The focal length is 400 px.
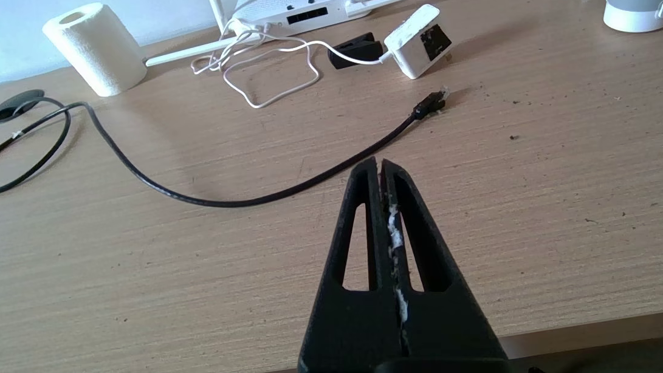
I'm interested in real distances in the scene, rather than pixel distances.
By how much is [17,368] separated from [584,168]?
17.17 inches

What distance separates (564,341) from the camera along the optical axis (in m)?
0.227

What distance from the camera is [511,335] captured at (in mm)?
215

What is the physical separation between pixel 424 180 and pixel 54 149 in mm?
439

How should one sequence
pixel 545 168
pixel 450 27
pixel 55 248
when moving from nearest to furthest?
pixel 545 168, pixel 55 248, pixel 450 27

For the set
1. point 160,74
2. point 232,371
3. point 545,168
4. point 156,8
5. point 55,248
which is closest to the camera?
point 232,371

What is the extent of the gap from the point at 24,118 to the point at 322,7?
44.6 centimetres

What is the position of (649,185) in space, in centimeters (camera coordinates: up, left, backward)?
(0.1, -21.7, -26.1)

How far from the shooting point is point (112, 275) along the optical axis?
1.057 ft

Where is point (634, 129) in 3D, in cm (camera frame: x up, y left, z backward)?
(4.4, -23.5, -29.7)

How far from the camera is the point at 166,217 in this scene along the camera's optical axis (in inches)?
13.85

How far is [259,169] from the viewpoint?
1.199ft

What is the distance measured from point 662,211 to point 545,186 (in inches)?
2.74

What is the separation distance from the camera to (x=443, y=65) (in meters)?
0.407

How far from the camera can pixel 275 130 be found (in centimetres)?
40.0

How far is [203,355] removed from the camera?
0.256 meters

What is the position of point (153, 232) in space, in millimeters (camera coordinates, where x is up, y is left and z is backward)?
(-40, 152, -342)

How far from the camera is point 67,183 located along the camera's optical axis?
0.425m

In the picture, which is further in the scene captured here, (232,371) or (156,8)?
(156,8)

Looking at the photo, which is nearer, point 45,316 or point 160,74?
point 45,316

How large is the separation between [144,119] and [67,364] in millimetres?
290

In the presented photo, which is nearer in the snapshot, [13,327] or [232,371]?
[232,371]

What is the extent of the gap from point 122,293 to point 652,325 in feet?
1.166
